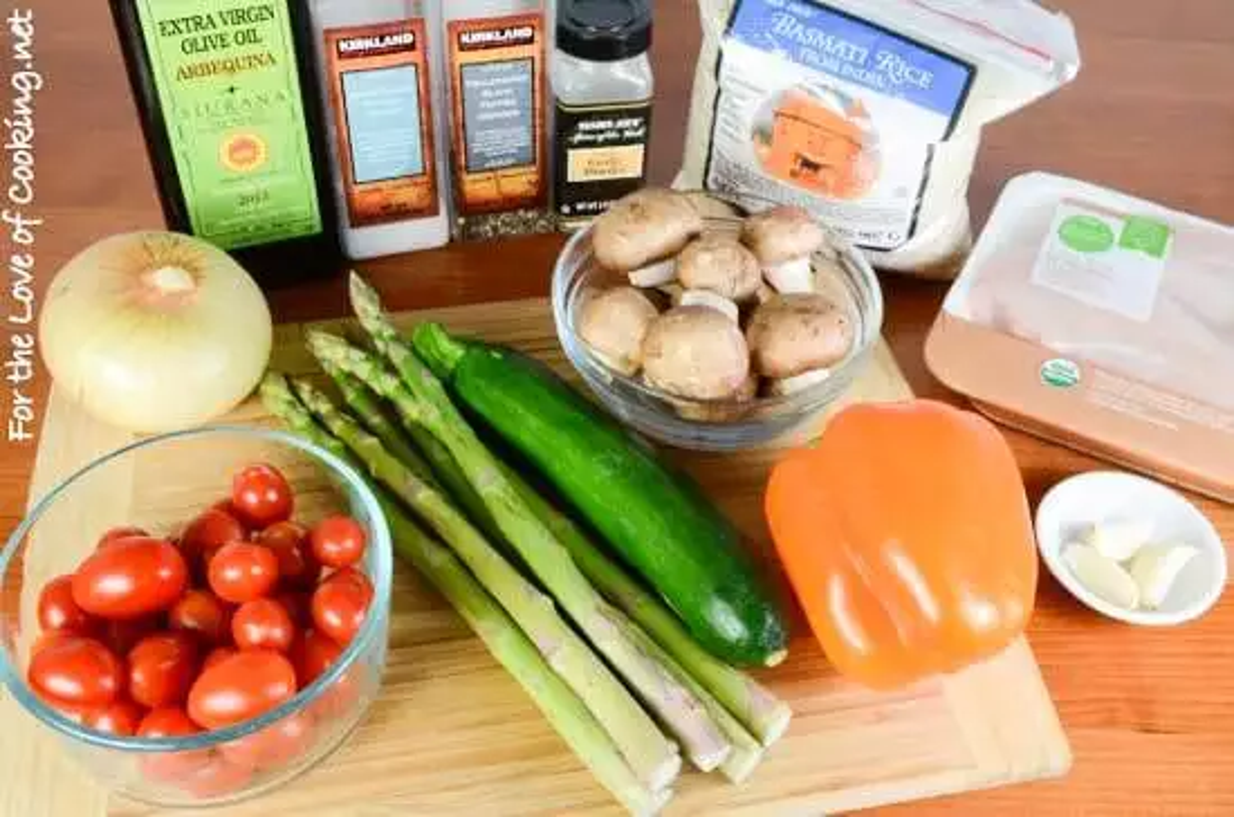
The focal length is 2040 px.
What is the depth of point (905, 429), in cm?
69.8
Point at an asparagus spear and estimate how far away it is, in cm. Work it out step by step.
Location: (584, 551)
Edge pixels: (351, 295), (777, 739)
Size in pixels = sqrt((777 - 351)^2 + (739 - 295)^2) = 615 px
Physical size: about 20.9 cm
Distance = focal length * physical size / size in pixels = 2040 * 20.9 / 615 = 69.3 cm
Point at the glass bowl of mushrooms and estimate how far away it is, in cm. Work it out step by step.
Location: (714, 317)
Edge pixels: (553, 295), (876, 340)
Size in pixels = sqrt((876 - 553)^2 + (340 - 295)^2) = 326 px
Physical size: about 11.8 cm
Distance = focal length * physical size / size in pixels = 2040 * 11.8 / 326 = 73.8 cm
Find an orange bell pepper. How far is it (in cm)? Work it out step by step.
Location: (905, 539)
Edge pixels: (862, 405), (947, 672)
Size in pixels = sqrt((947 - 862)^2 + (672 - 405)^2) = 280 px
Physical size: about 9.3 cm
Distance = focal length * physical size / size in pixels = 2040 * 9.3 / 280 = 67.8 cm
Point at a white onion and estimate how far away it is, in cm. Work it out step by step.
Location: (155, 331)
Edge pixels: (39, 324), (270, 342)
Size in pixels = sqrt((270 - 39)^2 + (342 - 324)^2) = 232 px
Physical size: about 8.3 cm
Distance = focal length * physical size / size in pixels = 2040 * 8.3 / 232 = 73.0 cm
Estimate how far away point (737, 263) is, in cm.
73.7
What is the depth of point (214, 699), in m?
0.63
